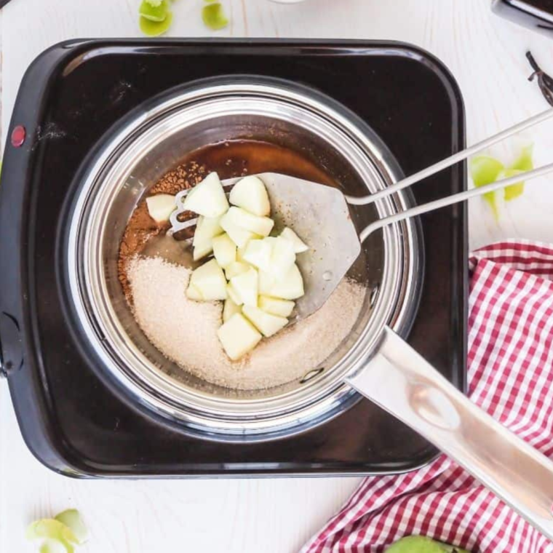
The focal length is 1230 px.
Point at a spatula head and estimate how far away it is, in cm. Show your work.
Position in the image: (310, 226)
Endpoints: (233, 178), (351, 265)
Size in pixels = sqrt((351 - 233)**2 + (265 - 178)**2) = 147 px
Actual size ~ 7.9 cm
Distance = focal length * actual size / size in pixels = 1230 * 7.9 / 147 = 66.1 cm
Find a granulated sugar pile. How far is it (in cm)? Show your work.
Position in the image: (204, 321)
Endpoints: (134, 310), (335, 347)
Size in pixels = sqrt((335 - 134)**2 + (347 - 310)**2) = 204 px
Actual size ~ 11.0 cm
Distance = focal length * actual size / size in pixels = 1230 * 11.0 / 204 = 66.3 cm
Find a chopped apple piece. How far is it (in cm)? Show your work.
Position in the image: (249, 221)
Endpoints: (226, 212), (271, 229)
Size in pixels = sqrt((271 - 226)**2 + (229 - 212)**2) = 48 px
Actual size ~ 2.6 cm
Distance = focal length * actual size / size in pixels = 1230 * 2.6 / 48 = 66.6 cm
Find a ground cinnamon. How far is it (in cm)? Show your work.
Position in the image: (146, 223)
Endpoints: (118, 279), (190, 162)
Size in pixels = sqrt((190 - 118)**2 + (279 - 162)**2) = 137 px
Actual size ~ 7.5 cm
Distance = focal length * actual size / size in pixels = 1230 * 7.5 / 137 = 67.3 cm
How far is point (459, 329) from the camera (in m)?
0.658
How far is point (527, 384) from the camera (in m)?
0.690
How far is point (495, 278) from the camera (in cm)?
68.1
